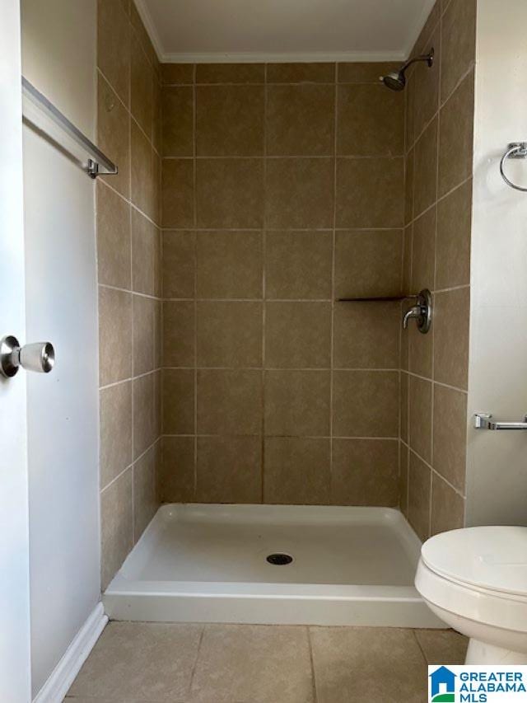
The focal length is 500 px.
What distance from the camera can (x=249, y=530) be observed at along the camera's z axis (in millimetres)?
2387

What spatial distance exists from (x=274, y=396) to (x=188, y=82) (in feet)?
5.15

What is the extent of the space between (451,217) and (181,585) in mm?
1568

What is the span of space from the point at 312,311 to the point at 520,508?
125 cm

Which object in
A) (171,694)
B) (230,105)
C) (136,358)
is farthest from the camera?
(230,105)

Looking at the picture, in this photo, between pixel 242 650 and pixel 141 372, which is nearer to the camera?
pixel 242 650

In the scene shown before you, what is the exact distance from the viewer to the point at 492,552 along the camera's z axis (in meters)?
1.24

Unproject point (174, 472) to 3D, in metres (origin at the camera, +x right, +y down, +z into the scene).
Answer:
(-0.45, 0.60, 2.52)

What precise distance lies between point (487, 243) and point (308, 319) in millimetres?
1042

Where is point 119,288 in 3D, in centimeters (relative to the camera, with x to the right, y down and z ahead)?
(-52, -23, 182)

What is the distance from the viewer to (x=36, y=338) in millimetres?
1210

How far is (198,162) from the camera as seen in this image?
2.44 metres

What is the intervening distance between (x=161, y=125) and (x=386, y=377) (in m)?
1.63

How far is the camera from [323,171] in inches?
95.3

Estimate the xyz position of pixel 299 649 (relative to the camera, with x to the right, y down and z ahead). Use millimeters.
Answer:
(110, 915, 1550)

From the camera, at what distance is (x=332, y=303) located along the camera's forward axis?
2449 millimetres

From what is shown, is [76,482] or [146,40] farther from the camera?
[146,40]

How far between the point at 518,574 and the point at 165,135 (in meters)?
2.28

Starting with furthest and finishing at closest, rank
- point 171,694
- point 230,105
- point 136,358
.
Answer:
1. point 230,105
2. point 136,358
3. point 171,694

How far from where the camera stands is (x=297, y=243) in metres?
2.44

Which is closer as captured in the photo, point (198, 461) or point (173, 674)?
point (173, 674)

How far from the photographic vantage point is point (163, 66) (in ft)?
7.92

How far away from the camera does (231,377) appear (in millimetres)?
2488
